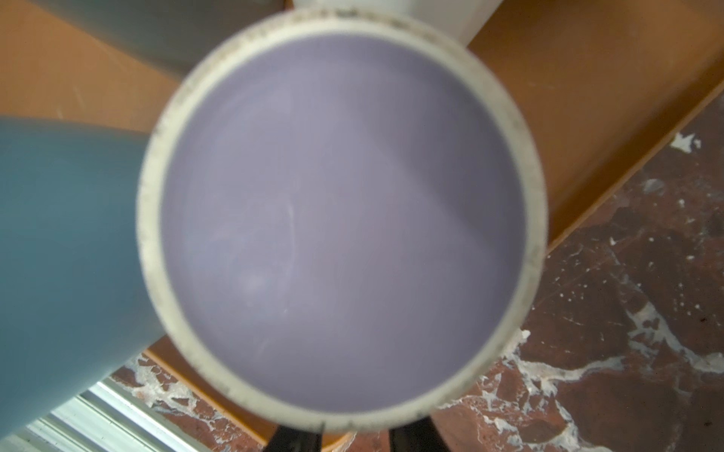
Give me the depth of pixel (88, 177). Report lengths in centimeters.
6.5 centimeters
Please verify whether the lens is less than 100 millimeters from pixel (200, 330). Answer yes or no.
yes
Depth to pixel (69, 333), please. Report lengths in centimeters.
5.7 centimeters
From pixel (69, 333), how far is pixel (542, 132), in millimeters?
183 millimeters
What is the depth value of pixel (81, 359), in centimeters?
6.1 centimeters
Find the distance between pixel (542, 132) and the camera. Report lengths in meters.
0.125 meters
